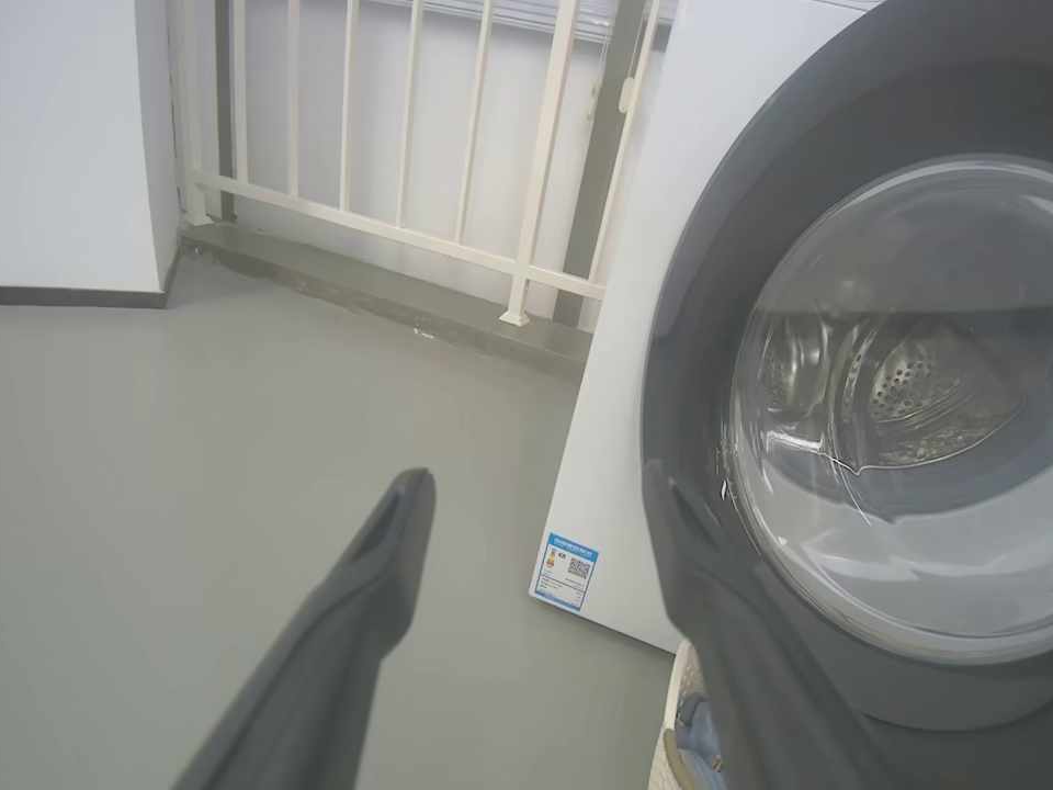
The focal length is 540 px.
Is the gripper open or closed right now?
Open
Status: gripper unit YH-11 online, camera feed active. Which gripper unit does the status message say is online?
Unit YH-11
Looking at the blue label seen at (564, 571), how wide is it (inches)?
2.5 in
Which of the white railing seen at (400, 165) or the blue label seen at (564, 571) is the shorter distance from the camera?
The blue label
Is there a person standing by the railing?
No, nobody is standing by the railing.
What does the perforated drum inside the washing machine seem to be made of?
Metal
